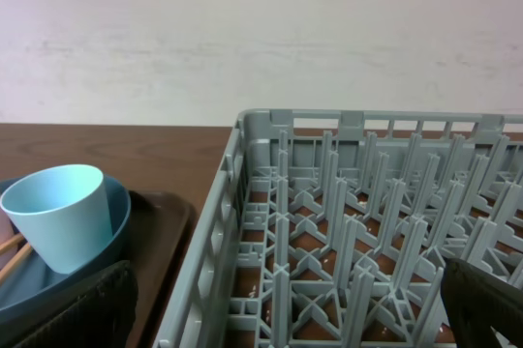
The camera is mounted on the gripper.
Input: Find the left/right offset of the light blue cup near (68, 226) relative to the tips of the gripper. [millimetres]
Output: Maybe 178 mm left.
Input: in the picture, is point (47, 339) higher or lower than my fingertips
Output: In the picture, point (47, 339) appears lower than the fingertips.
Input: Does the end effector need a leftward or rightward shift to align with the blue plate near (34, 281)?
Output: Left!
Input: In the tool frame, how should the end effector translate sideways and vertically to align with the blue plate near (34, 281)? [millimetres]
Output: The sideways and vertical offset from the gripper's axis to the blue plate near (34, 281) is 229 mm left and 139 mm down.
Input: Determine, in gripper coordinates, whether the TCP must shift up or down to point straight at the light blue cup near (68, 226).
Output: For pointing at the light blue cup near (68, 226), the required vertical shift in gripper coordinates is down.
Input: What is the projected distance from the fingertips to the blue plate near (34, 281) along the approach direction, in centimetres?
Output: Close to 14.5 cm.
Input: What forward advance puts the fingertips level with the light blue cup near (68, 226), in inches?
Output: The light blue cup near (68, 226) is 5.6 in ahead.
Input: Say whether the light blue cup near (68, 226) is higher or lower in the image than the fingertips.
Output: In the image, the light blue cup near (68, 226) appears higher than the fingertips.
